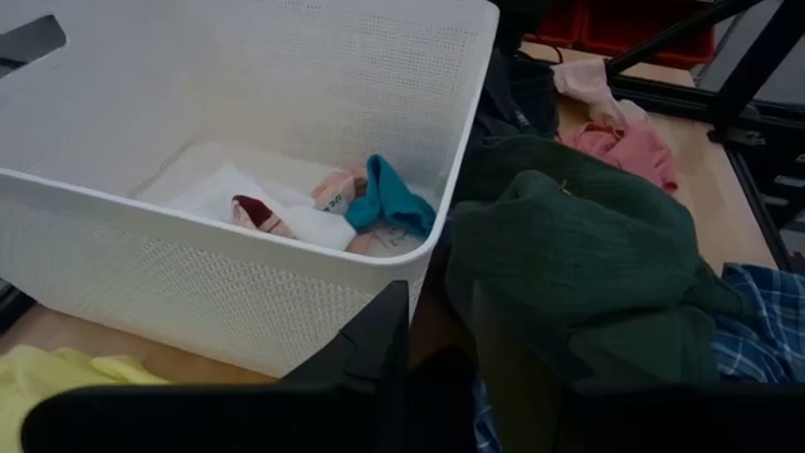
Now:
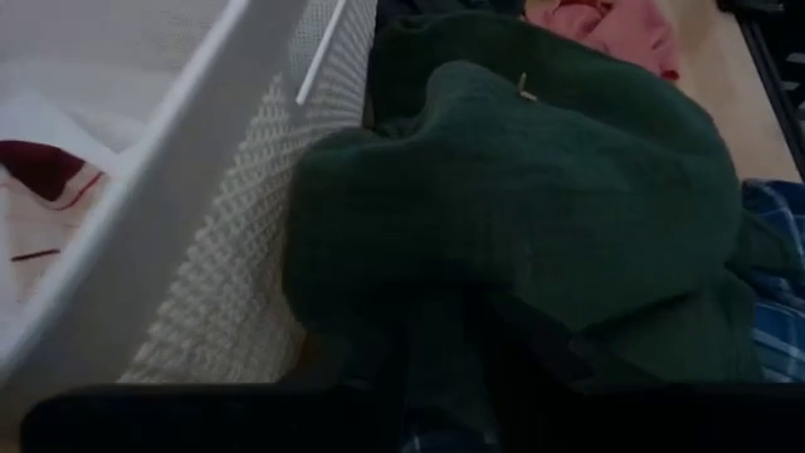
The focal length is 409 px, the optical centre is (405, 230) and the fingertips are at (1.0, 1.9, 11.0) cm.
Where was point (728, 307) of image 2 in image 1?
[695, 327]
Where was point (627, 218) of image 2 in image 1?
[623, 258]
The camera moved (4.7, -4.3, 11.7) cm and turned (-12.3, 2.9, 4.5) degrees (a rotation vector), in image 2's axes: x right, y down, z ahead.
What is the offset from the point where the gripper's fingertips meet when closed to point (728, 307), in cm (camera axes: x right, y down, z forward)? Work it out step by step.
Same point in image 1: (695, 327)
Lens distortion: small
Corrected for the turn = (695, 327) rotated by (12.3, -2.9, -4.5) degrees = (662, 215)
Parallax in y = 215 - 307 = -92 px
Pixels from centre = 215 - 230 = -15 px
Depth = (focal length · move down - pixels from centre · move ahead) / parallax = (409 · (-4.3) - (-15) · 11.7) / (-92) = (-1758.7 - (-175.5)) / (-92) = -1583.2 / (-92) = 17.2 cm
Right of the camera ≈ 13.8 cm
Down from the camera ≈ 3.3 cm
Offset = (right, down, depth) - fingertips = (13.8, 3.3, 17.2) - (1.0, 1.9, 11.0) = (12.8, 1.4, 6.2) cm
Is that point where the fingertips would close? no
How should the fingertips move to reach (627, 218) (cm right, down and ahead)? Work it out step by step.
Same point in image 1: (623, 258)
Lens distortion: small
Corrected for the turn = (623, 258) rotated by (12.3, -2.9, -4.5) degrees = (598, 154)
Parallax in y = 154 - 218 = -64 px
Pixels from centre = 154 - 230 = -76 px
Depth = (focal length · move down - pixels from centre · move ahead) / parallax = (409 · (-4.3) - (-76) · 11.7) / (-64) = (-1758.7 - (-889.2)) / (-64) = -869.5 / (-64) = 13.6 cm
Right of the camera = (x - centre x) · depth / focal length = (627 - 405) · 13.6 / 409 = 7.4 cm
Down from the camera = (y - centre y) · depth / focal length = (218 - 230) · 13.6 / 409 = -0.4 cm
Offset = (right, down, depth) - fingertips = (7.4, -0.4, 13.6) - (1.0, 1.9, 11.0) = (6.4, -2.3, 2.6) cm
Is that point where the fingertips would close? no
